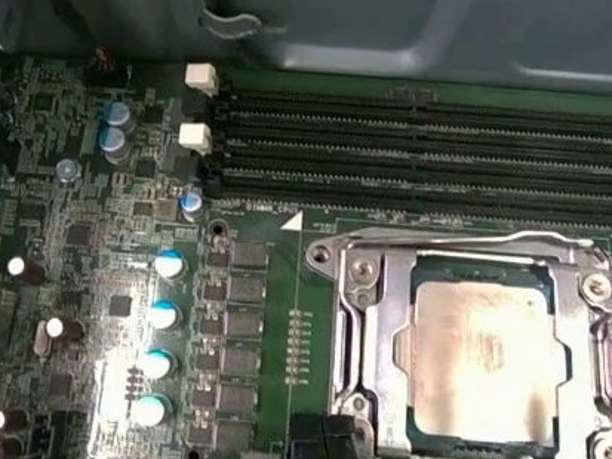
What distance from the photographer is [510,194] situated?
18.8 cm

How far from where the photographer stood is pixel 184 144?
0.556 ft

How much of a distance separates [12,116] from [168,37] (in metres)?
0.057

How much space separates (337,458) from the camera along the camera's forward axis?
0.428ft

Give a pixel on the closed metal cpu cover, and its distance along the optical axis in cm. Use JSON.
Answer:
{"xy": [368, 342], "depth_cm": 17.0}

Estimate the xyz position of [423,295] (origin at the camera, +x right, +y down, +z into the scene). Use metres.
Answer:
(0.034, 0.019, 0.172)

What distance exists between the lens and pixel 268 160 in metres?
0.186

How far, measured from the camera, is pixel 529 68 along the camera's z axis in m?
0.192

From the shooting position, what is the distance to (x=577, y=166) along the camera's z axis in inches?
7.53

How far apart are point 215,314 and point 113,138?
2.47 inches

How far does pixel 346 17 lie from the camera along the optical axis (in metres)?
0.177

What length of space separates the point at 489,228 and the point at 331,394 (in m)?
0.071

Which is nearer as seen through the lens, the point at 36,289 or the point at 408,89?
the point at 36,289

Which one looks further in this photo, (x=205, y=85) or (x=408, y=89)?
(x=408, y=89)

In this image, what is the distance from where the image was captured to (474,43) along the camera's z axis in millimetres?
180

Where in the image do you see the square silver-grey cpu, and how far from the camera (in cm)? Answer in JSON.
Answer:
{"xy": [480, 348], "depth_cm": 16.8}

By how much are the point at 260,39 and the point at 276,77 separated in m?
0.014

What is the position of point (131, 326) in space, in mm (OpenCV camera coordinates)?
(-52, 29, 172)
